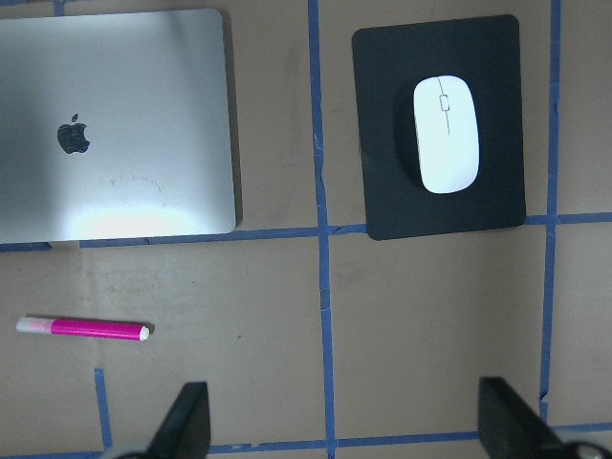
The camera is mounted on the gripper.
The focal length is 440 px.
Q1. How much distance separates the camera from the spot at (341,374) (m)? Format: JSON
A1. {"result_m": 0.48}

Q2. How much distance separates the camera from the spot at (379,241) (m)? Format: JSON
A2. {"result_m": 0.46}

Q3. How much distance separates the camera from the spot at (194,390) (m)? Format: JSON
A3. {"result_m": 0.14}

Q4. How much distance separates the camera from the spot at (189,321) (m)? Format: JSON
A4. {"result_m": 0.47}

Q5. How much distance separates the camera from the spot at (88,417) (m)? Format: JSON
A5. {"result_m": 0.49}

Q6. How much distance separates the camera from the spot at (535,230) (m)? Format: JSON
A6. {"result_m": 0.47}

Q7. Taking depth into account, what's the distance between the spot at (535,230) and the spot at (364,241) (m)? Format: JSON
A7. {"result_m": 0.18}

